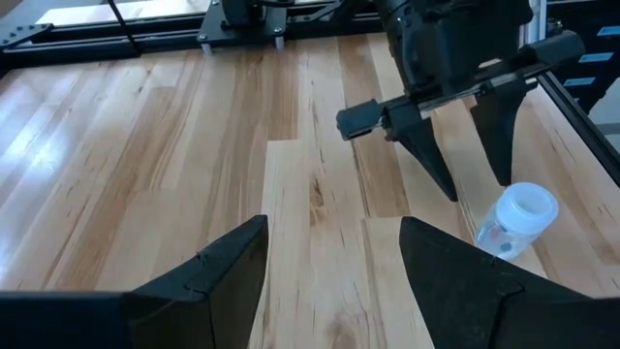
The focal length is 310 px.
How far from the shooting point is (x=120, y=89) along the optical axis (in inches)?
17.06

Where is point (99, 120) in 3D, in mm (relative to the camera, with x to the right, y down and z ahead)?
(-271, -72, 395)

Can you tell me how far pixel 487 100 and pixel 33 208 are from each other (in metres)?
0.437

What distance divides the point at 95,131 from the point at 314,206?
0.974 ft

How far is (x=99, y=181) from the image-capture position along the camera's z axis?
33.3 centimetres

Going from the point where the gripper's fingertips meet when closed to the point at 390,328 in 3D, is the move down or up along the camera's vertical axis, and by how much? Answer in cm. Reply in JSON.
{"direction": "down", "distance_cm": 9.0}

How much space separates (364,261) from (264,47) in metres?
0.359

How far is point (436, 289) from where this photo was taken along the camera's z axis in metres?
0.083

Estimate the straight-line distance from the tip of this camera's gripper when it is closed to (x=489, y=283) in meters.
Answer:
0.053

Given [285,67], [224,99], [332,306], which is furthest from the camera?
[285,67]

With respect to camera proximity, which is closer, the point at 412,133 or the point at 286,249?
the point at 412,133

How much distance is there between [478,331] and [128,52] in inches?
22.28

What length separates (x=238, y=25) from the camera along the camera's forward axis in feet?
1.510

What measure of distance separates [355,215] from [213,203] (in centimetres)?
13.7

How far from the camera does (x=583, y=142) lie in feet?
1.021

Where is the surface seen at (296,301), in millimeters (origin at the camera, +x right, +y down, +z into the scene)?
(-12, 96, 243)

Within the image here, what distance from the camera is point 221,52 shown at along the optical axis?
0.469m

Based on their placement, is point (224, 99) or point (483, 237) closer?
point (483, 237)

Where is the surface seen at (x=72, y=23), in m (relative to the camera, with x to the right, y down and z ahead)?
(-0.404, -0.258, 0.522)

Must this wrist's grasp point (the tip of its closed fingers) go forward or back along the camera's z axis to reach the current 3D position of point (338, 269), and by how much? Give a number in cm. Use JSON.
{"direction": "forward", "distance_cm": 14.5}

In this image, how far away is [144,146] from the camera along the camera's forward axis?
36.0cm

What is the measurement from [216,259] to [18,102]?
54.4cm

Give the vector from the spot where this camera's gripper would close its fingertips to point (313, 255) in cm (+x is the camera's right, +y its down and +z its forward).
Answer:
(-0.9, 4.7, 15.4)

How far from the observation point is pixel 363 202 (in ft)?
0.958

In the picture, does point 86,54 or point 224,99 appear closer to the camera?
point 224,99

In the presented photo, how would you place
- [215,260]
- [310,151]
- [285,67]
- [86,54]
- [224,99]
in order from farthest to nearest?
[86,54] > [285,67] > [224,99] > [310,151] > [215,260]

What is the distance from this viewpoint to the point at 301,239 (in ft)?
0.898
